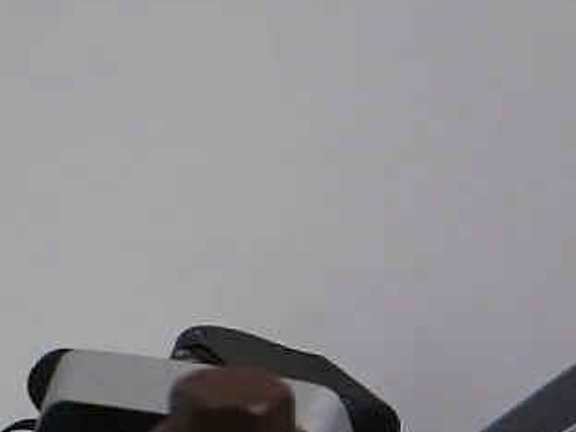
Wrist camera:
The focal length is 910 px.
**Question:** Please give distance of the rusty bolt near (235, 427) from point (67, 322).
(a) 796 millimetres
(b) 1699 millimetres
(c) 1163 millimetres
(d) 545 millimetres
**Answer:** (d)

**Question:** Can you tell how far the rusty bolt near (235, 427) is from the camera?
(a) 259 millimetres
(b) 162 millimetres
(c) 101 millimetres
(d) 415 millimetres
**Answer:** (c)

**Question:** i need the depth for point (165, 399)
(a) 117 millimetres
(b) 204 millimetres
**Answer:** (b)

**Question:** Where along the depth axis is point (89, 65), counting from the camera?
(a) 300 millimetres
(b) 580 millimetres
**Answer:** (b)

